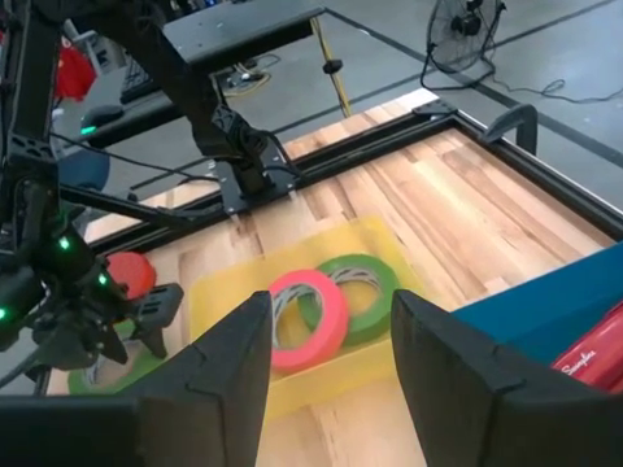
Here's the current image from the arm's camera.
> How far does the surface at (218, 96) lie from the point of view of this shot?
The camera is 615mm from the surface at (218, 96).
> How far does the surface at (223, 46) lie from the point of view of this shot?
The camera is 1073mm from the surface at (223, 46).
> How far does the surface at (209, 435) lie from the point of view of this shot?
The camera is 51mm from the surface at (209, 435).
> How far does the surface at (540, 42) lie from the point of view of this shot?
The camera is 2856mm from the surface at (540, 42).
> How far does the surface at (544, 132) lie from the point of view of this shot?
The camera is 2105mm from the surface at (544, 132).
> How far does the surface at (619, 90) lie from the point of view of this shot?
The camera is 2195mm from the surface at (619, 90).
